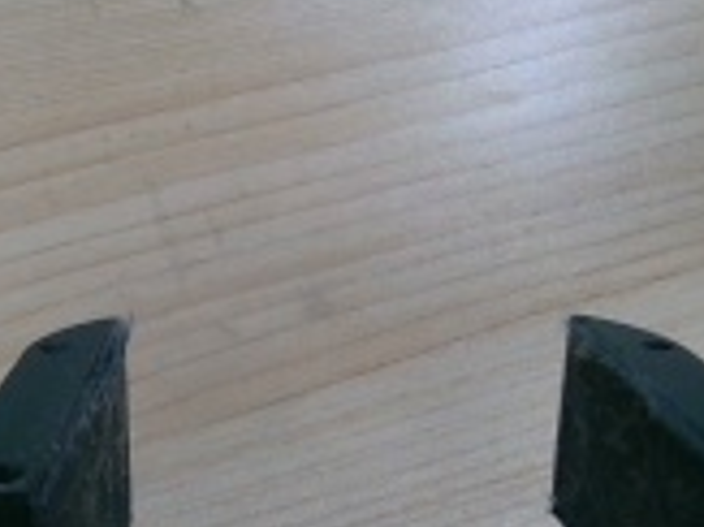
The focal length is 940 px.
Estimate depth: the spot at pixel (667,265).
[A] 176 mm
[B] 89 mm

A

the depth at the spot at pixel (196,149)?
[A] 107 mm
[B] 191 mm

B

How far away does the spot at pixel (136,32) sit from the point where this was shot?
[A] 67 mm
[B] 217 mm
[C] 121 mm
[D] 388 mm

B

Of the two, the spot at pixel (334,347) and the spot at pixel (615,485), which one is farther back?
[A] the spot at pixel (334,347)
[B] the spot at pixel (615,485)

A

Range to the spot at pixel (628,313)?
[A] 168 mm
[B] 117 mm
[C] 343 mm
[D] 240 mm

A

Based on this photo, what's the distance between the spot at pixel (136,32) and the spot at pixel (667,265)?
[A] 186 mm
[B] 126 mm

B

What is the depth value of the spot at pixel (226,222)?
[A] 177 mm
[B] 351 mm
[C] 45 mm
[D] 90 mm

A

